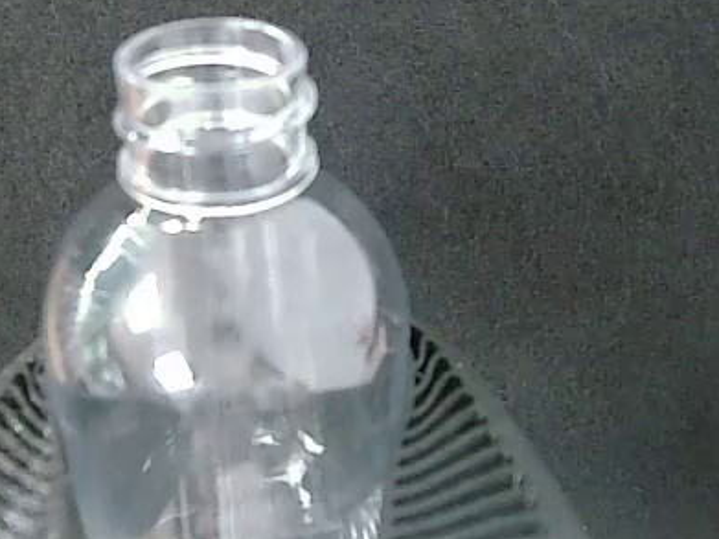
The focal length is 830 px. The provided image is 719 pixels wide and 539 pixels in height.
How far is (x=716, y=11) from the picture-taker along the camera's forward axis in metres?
0.21

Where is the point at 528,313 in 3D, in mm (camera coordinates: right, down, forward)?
(39, 10, 202)

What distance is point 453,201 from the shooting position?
20.7cm

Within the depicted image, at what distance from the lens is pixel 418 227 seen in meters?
0.21

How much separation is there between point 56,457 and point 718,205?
16.2 cm

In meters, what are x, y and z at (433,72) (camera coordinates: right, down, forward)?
(0.019, -0.050, 0.213)

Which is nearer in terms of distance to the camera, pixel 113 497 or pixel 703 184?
pixel 113 497

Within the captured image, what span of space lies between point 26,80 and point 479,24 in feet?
0.40

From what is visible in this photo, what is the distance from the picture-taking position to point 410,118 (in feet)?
0.69

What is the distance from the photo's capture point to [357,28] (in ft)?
0.71

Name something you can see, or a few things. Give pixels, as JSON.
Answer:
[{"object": "open-necked bottle", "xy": [219, 295]}]

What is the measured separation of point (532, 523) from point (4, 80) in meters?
0.19

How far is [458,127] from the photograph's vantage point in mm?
210

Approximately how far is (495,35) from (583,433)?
98 mm

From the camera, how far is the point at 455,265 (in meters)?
0.20

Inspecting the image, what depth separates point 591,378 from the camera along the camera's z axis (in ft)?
0.65

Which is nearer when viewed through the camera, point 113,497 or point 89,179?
point 113,497
